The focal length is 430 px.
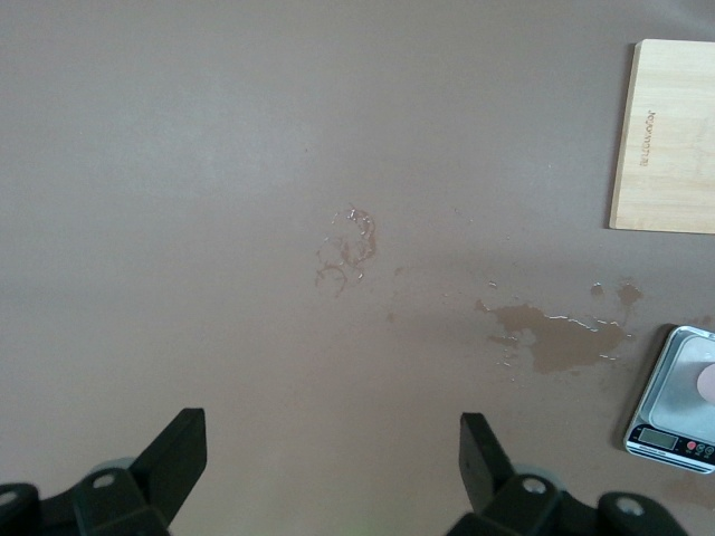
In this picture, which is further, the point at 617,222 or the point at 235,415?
the point at 235,415

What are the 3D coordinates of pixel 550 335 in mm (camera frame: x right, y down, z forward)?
(272, 90, 621)

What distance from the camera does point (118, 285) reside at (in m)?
0.606

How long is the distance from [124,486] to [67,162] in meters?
0.616

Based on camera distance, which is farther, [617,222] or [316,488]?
[316,488]

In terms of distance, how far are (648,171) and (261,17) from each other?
0.545 m

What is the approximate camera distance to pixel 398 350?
24.58 inches

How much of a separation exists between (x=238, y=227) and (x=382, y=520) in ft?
1.637

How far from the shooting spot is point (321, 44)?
0.554m

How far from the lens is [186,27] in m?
0.550

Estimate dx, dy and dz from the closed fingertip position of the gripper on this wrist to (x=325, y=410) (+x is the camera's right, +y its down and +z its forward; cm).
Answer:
(-4.2, 14.1, 47.5)

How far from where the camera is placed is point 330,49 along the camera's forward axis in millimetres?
555

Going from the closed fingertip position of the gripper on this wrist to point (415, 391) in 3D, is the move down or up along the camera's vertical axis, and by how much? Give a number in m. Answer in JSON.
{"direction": "down", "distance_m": 0.112}

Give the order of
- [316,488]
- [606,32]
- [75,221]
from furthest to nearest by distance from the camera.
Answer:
1. [316,488]
2. [75,221]
3. [606,32]

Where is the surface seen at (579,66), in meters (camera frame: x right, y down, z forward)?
(0.284, -0.269, 0.559)

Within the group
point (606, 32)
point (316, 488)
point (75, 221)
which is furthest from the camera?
point (316, 488)

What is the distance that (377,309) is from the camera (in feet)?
2.014

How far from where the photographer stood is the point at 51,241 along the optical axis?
0.595 m

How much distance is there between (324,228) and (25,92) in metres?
0.428

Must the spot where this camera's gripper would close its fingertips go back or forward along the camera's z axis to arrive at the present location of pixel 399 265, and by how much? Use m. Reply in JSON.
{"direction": "forward", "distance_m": 0.439}

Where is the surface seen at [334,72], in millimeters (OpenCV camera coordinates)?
(-34, -261, 560)

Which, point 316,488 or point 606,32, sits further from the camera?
point 316,488

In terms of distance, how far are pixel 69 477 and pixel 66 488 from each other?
0.020m

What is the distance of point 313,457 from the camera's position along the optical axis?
0.652m

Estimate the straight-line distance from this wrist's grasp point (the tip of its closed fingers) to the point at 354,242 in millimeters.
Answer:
445

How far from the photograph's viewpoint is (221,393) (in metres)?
0.634

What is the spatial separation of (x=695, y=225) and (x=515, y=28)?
0.359 metres
